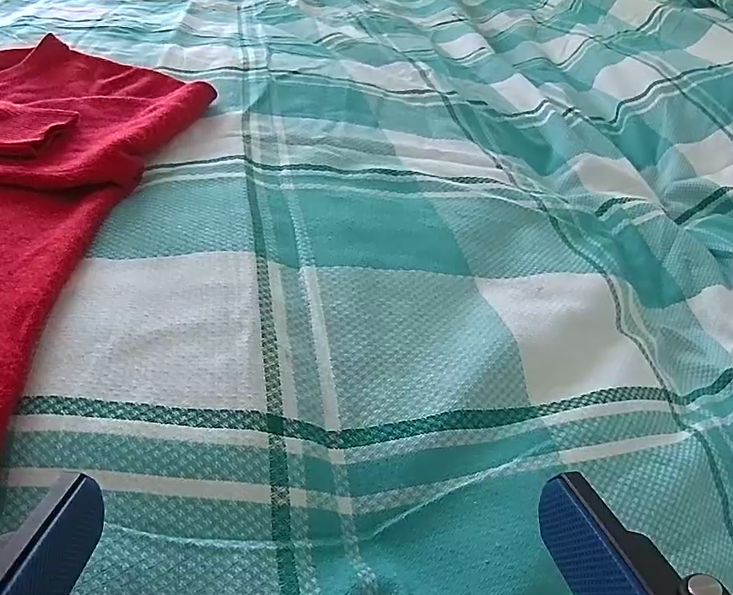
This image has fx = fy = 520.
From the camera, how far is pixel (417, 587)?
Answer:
11.9 cm, roughly.
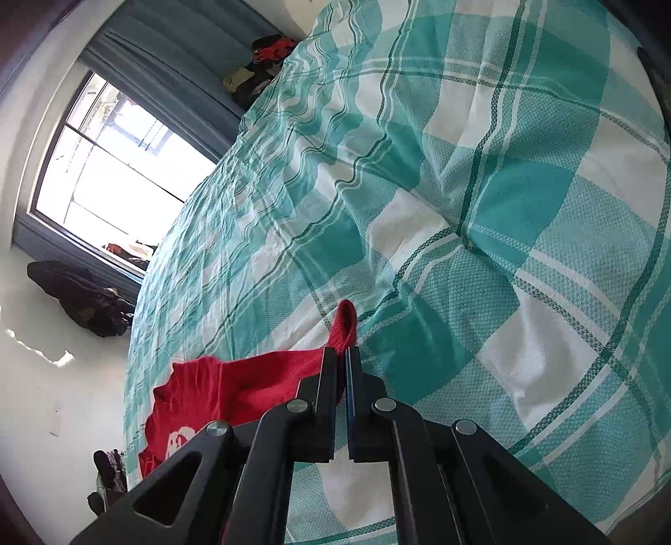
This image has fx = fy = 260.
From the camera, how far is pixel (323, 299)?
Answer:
29.3 cm, roughly.
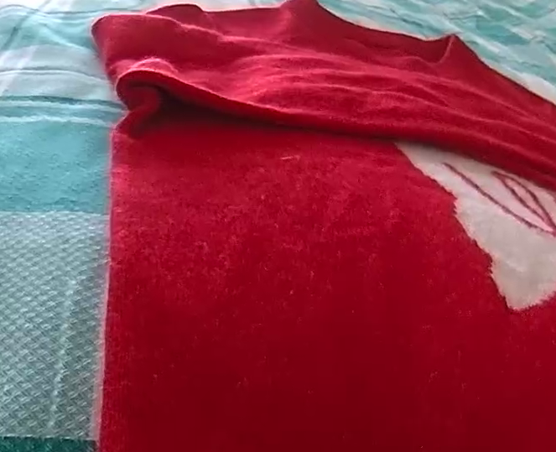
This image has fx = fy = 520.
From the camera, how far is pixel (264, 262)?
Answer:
13.1 cm, roughly.
